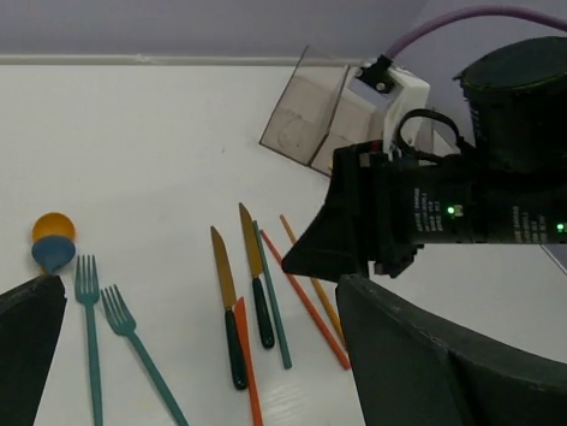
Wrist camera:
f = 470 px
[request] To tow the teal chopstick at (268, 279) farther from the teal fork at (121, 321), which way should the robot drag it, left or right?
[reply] Right
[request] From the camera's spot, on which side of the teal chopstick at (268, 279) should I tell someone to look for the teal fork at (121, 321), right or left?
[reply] Left
